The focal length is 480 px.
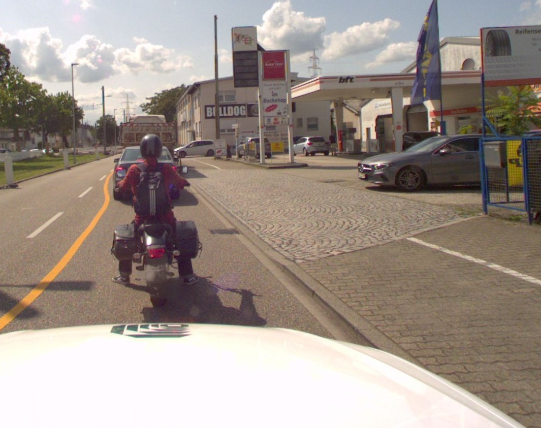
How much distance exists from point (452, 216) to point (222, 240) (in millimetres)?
4029

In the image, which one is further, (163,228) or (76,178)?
(76,178)

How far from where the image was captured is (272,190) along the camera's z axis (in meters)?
14.2

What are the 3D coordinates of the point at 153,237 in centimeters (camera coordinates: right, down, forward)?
(-116, 24, 464)

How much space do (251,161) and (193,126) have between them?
103 feet

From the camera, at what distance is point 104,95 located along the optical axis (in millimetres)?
64681

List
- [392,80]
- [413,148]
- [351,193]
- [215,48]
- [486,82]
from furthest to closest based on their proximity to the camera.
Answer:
1. [215,48]
2. [392,80]
3. [413,148]
4. [351,193]
5. [486,82]

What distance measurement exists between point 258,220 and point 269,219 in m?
0.27

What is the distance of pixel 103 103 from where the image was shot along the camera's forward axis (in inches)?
2543

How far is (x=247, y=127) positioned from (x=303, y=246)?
43.8m

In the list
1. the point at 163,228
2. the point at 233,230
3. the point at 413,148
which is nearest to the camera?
the point at 163,228

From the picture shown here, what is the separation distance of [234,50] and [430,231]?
1931 cm

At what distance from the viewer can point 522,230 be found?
7949mm

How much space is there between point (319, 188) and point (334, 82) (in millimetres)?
16864

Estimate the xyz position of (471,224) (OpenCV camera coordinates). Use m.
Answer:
(2.90, 0.09, 8.49)

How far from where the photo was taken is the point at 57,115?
6686 centimetres

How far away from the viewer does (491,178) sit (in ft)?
30.8

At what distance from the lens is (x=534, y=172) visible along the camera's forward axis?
28.0ft

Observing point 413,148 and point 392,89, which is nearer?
point 413,148

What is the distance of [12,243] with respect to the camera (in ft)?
22.6

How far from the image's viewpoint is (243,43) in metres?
24.9

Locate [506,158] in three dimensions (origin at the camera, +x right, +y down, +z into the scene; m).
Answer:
(3.62, -0.96, 8.93)

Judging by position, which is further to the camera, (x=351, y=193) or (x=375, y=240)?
(x=351, y=193)
